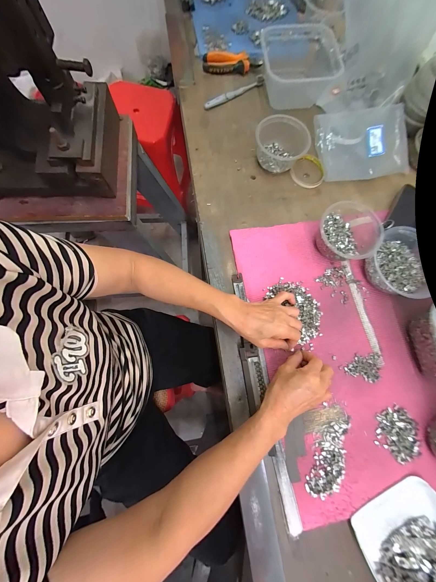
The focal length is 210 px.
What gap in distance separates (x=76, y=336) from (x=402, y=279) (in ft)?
1.798

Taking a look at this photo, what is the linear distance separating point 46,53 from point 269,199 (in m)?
0.431

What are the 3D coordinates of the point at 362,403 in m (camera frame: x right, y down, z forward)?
(0.258, 0.201, 0.363)

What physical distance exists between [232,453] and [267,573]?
21.3 cm

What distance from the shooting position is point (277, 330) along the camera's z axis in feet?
1.058

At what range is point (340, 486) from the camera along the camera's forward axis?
0.331 m

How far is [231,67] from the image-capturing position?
52.8cm

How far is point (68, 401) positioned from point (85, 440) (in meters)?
0.055

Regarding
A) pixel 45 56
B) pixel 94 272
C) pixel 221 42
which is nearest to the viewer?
pixel 94 272

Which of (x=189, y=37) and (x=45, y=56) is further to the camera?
(x=189, y=37)

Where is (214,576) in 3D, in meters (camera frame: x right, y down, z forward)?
(-0.012, 0.895, 0.632)

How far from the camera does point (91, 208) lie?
47.6 centimetres

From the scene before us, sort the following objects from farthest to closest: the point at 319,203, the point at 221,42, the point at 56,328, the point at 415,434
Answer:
the point at 221,42 > the point at 319,203 > the point at 415,434 > the point at 56,328

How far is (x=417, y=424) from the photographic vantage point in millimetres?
357

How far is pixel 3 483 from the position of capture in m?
0.153

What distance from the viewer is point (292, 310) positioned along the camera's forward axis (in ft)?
1.191

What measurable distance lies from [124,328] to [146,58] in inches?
58.69

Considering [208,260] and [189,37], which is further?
[189,37]

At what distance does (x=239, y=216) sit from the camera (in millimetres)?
452

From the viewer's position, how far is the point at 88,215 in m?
0.472

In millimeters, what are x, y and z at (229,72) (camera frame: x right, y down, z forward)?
(30, -558, 534)

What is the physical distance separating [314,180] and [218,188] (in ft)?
0.744

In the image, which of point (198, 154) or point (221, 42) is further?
point (221, 42)
